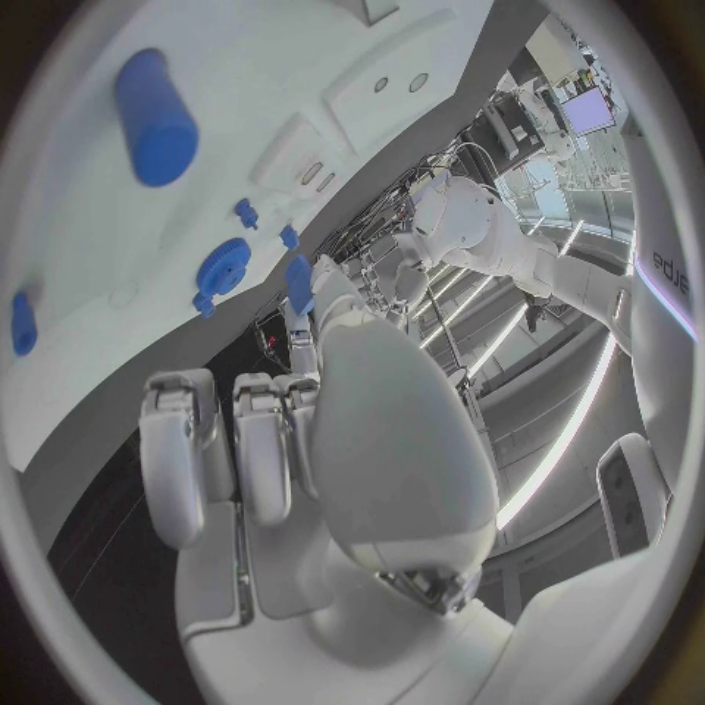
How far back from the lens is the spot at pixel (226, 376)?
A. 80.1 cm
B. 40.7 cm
A

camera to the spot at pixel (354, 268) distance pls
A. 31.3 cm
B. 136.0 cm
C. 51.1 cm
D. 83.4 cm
A

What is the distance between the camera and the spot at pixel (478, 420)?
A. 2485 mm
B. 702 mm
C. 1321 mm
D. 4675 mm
A

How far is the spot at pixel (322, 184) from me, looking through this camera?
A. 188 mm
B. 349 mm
A

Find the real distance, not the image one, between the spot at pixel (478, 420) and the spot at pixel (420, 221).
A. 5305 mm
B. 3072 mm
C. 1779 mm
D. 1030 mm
B

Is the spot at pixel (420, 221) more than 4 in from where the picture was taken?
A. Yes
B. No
A

